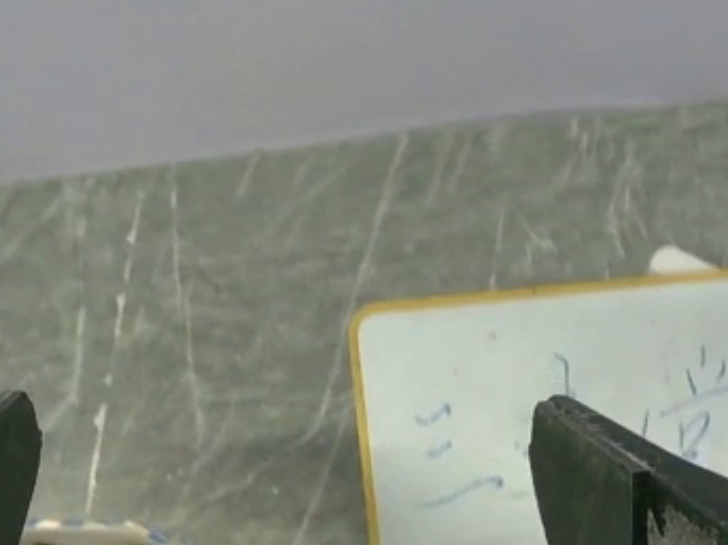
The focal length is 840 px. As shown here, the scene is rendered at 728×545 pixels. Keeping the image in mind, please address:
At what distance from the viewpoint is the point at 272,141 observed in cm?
85.2

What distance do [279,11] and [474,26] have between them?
16.7 cm

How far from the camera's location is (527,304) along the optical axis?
558mm

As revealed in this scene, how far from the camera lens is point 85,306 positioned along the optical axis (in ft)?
2.586

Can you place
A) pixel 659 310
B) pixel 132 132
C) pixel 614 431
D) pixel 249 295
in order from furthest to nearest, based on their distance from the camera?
pixel 132 132, pixel 249 295, pixel 659 310, pixel 614 431

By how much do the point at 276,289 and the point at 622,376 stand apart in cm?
33.0

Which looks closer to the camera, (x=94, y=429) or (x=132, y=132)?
(x=94, y=429)

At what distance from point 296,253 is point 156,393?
0.596ft

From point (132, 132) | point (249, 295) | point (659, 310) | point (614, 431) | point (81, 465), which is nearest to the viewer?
point (614, 431)

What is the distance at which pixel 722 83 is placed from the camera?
0.786 metres

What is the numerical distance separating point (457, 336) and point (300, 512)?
202 mm

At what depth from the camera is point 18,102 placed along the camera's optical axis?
0.806m

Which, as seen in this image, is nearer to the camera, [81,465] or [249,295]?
[81,465]

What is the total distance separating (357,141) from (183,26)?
0.681 ft

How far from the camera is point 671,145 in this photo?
0.778 m

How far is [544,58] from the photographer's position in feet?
2.496

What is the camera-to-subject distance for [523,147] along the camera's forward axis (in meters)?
0.804

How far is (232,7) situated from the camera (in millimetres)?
711

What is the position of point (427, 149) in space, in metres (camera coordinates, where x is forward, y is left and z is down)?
(0.822, -0.061, -0.119)

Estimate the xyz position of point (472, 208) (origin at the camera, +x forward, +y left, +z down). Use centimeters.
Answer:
(77.6, -9.8, -5.8)

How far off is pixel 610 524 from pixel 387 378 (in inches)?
18.07

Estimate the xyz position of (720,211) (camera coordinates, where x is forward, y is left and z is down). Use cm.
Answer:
(73.3, -30.4, -5.2)
